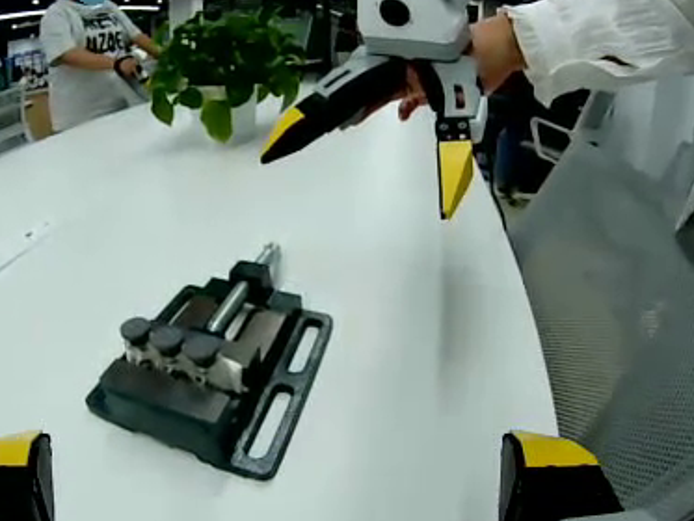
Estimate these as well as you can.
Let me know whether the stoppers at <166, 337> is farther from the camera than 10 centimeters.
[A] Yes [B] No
A
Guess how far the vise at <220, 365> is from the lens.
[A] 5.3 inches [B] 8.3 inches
B
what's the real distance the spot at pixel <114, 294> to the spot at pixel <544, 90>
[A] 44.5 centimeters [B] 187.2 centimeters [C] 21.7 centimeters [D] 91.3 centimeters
A
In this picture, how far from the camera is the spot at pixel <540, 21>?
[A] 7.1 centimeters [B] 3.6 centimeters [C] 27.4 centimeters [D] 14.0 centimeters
C
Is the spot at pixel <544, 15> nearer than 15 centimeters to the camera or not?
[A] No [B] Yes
A
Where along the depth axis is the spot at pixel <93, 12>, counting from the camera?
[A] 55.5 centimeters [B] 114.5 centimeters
B
